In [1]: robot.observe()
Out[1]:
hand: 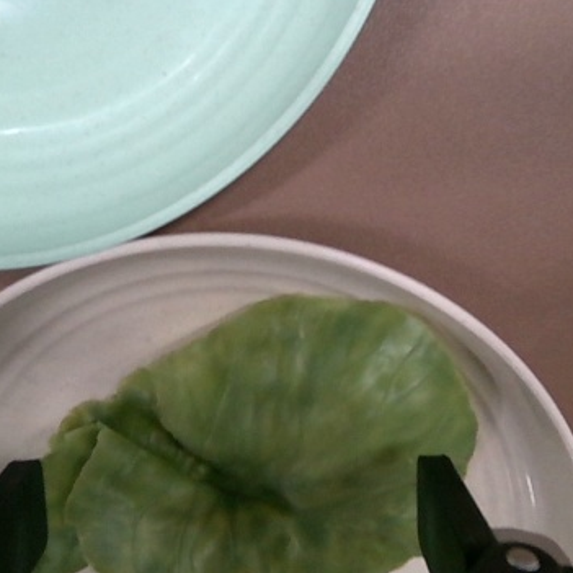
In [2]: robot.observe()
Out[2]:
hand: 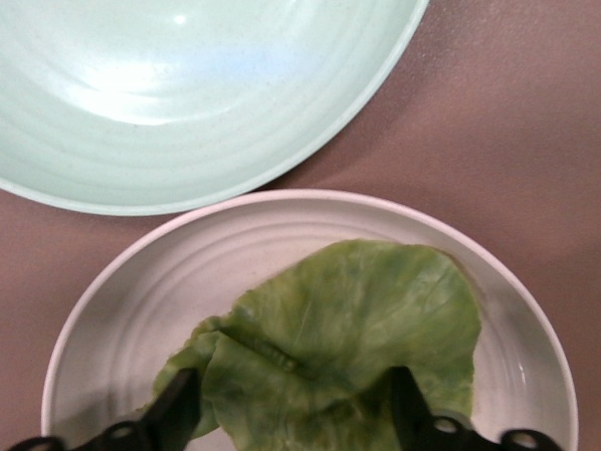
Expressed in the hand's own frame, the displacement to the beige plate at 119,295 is 6 cm to the left, 4 cm up and 3 cm back.
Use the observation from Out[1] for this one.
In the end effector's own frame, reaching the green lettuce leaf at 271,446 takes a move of 1 cm to the right, 1 cm up and 1 cm back.
